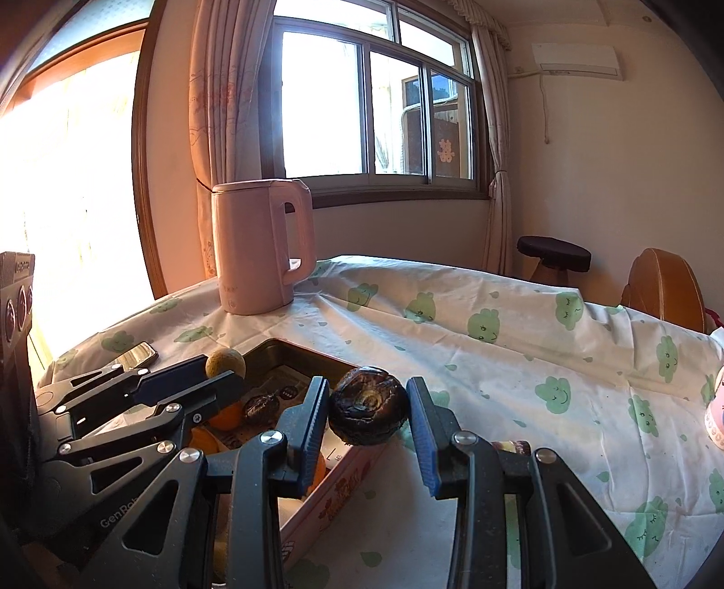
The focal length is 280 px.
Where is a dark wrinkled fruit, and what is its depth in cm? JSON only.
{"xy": [368, 403], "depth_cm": 10.8}
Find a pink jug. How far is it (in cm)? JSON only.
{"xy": [257, 272], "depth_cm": 41.3}
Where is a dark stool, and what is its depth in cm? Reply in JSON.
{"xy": [559, 256], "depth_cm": 151.0}
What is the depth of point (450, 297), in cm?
36.9
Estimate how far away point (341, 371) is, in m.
0.246
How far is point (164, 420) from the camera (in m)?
0.088
